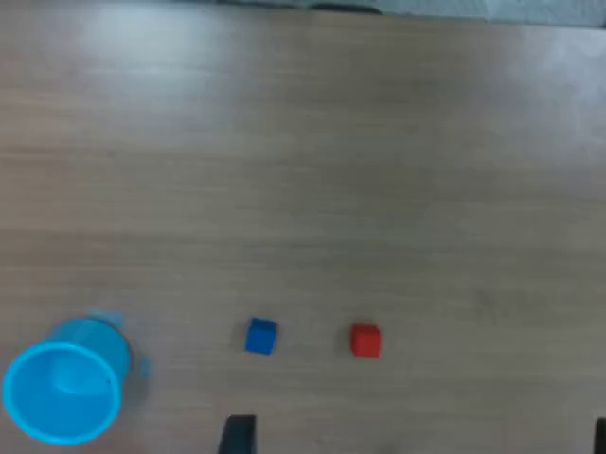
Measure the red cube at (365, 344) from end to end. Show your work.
Actual size ≈ 3.3 cm
Edges: (365, 323), (365, 357)
Size in pixels = 357 - 323 = 34 px
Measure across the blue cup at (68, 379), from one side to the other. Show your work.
Actual size ≈ 9.5 cm
Edges: (41, 343), (106, 429)
Size in pixels = sqrt((106 - 41)^2 + (429 - 343)^2) = 108 px
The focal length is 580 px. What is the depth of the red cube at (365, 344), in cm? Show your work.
Distance from the camera = focal length * actual size / size in pixels = 580 * 3.3 / 34 = 56.3 cm
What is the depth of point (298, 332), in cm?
58.5
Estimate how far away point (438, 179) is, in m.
0.556
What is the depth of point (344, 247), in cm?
56.6
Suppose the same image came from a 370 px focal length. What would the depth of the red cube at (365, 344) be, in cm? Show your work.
Distance from the camera = focal length * actual size / size in pixels = 370 * 3.3 / 34 = 35.9 cm
